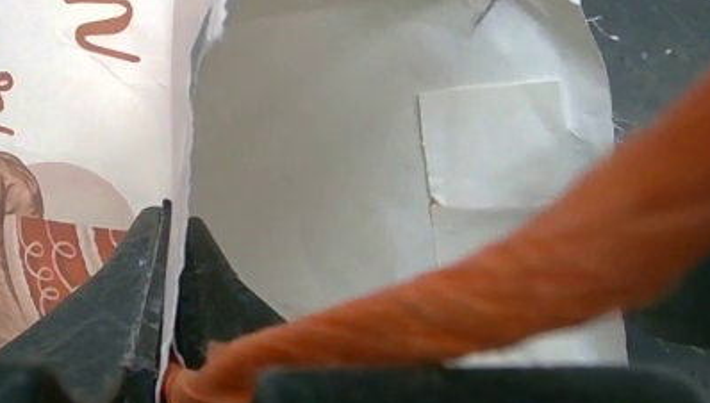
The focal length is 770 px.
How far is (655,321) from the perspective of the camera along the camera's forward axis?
28.2cm

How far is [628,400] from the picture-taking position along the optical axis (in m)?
0.036

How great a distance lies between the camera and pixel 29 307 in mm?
149

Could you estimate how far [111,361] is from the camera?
7.6 centimetres

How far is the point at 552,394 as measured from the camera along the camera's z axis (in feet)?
0.118

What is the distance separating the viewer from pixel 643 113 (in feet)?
0.973

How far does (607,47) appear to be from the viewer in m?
0.301
